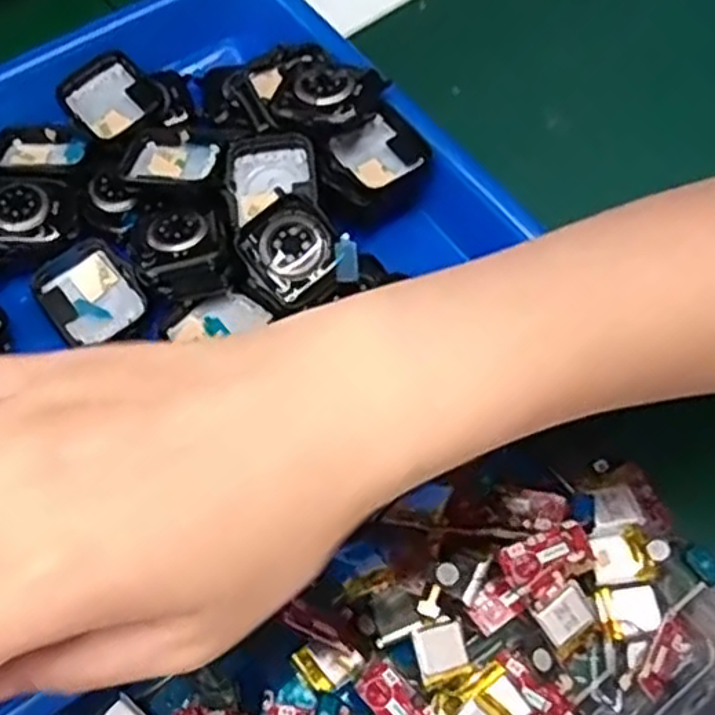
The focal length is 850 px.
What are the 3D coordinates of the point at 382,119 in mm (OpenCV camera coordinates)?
(9, -99, 369)

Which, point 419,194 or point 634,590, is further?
point 419,194

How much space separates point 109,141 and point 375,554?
0.205 m

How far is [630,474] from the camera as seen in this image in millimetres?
341

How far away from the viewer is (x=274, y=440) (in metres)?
0.196

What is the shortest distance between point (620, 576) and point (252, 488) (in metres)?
0.171

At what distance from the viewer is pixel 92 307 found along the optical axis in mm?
333

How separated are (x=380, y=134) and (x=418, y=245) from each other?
0.049 m

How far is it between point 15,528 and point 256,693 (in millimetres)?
144

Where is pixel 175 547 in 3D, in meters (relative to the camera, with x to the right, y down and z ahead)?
(-0.041, 0.043, 0.185)

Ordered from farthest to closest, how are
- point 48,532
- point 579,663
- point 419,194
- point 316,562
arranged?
1. point 419,194
2. point 579,663
3. point 316,562
4. point 48,532

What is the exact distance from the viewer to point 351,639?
0.963 ft

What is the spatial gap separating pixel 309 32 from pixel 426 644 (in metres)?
0.271

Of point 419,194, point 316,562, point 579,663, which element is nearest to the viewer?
point 316,562

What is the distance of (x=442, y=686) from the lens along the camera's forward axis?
0.935 ft

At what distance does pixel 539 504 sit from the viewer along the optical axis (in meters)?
0.320

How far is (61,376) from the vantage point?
202 millimetres

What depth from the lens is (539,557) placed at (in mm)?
296

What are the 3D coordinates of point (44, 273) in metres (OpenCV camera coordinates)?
(-0.126, -0.033, 0.331)

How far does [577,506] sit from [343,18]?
412mm

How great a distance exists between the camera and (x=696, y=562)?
328 millimetres

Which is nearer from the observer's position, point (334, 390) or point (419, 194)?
point (334, 390)
